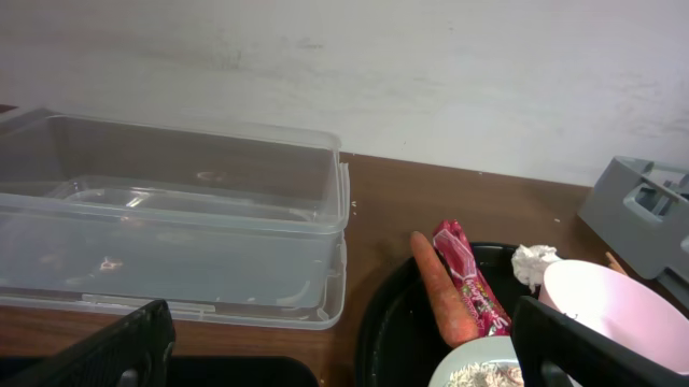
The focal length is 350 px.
[INFO] the bowl at (x=587, y=290) distance from fingertips: 36.0 centimeters
